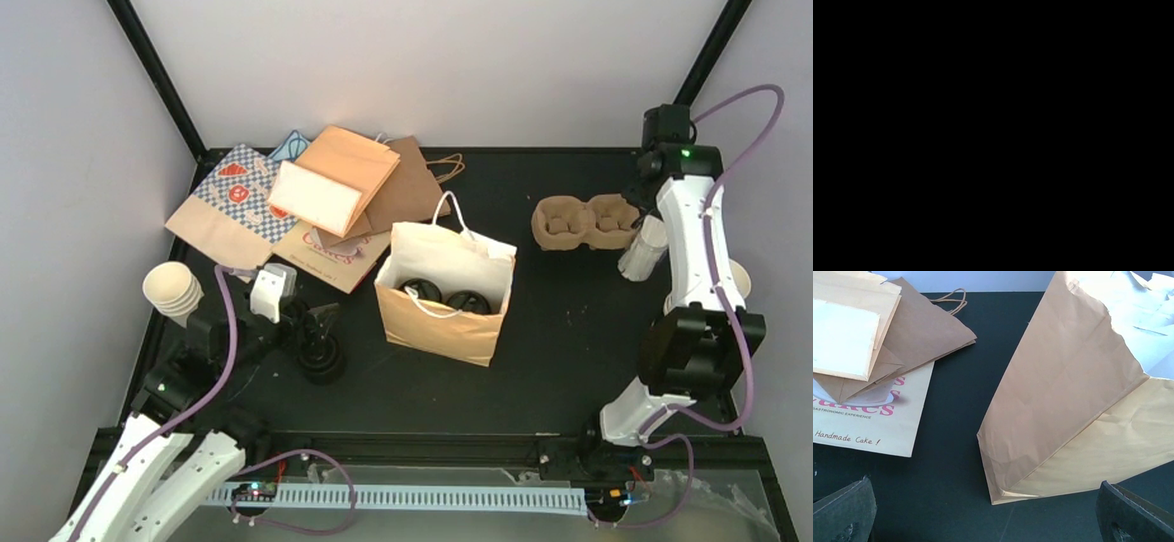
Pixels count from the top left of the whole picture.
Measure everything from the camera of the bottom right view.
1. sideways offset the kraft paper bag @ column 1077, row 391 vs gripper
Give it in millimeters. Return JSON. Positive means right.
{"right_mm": 63}
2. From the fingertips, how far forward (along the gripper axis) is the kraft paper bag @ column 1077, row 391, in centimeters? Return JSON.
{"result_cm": 8.8}
